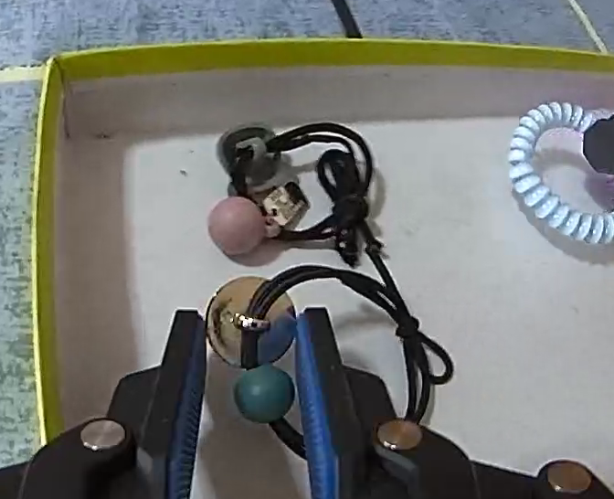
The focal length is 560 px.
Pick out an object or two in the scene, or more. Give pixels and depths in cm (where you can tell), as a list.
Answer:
- pink bead (237,225): 14.6 cm
- light blue spiral hair tie (558,194)

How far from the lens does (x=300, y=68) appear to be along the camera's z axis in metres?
0.17

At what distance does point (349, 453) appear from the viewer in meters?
0.08

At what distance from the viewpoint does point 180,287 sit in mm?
146

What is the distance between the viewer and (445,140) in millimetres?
195

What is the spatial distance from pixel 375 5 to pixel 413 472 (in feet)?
0.68

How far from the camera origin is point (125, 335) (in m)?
0.14

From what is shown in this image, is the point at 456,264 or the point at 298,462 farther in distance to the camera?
the point at 456,264

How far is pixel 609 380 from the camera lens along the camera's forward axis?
16.2 centimetres

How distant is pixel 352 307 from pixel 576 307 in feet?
0.26

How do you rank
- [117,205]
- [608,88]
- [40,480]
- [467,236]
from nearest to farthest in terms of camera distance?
[40,480]
[117,205]
[467,236]
[608,88]

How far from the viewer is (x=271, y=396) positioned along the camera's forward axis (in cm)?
12.1

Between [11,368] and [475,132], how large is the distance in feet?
0.57

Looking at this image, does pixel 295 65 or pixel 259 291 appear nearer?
pixel 259 291

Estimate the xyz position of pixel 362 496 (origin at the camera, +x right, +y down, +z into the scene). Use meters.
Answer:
(0.008, 0.034, 0.071)

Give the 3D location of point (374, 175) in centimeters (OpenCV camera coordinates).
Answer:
(2.2, -2.3, 17.9)

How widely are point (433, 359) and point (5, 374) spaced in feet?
0.37

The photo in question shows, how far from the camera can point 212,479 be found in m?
0.12
